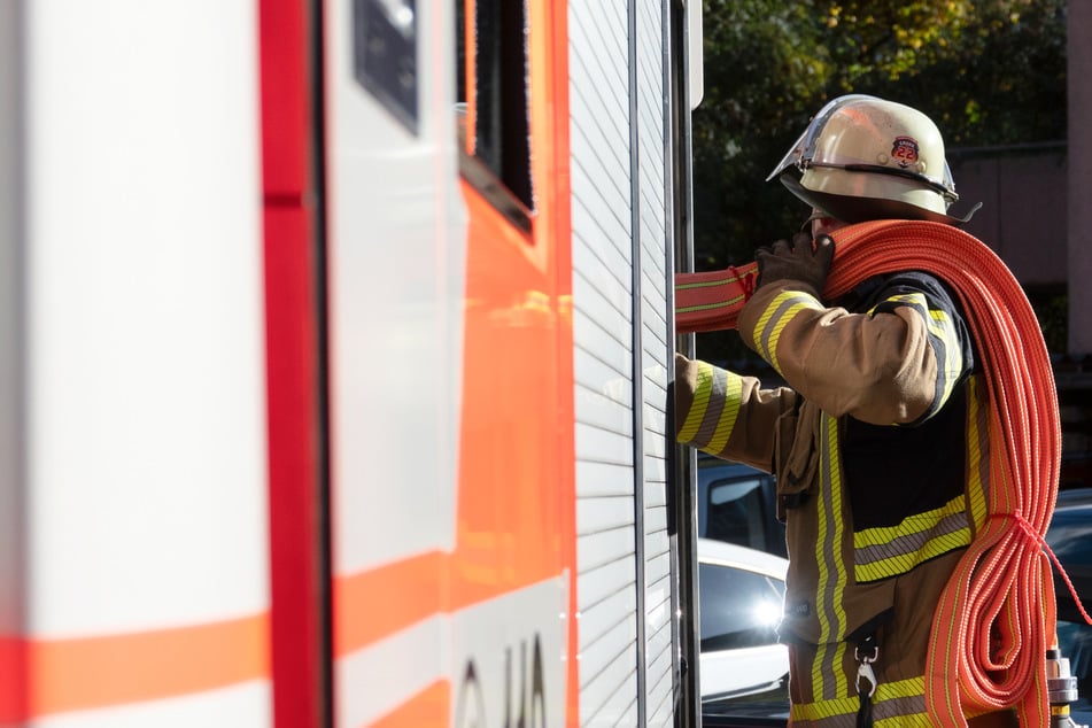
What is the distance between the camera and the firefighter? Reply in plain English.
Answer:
Along the camera's viewing axis, the firefighter is 3.68 meters out.
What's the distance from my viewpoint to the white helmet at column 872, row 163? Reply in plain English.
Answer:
The white helmet at column 872, row 163 is at a depth of 3.85 meters.
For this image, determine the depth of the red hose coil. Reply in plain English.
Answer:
The picture puts the red hose coil at a depth of 3.57 meters.
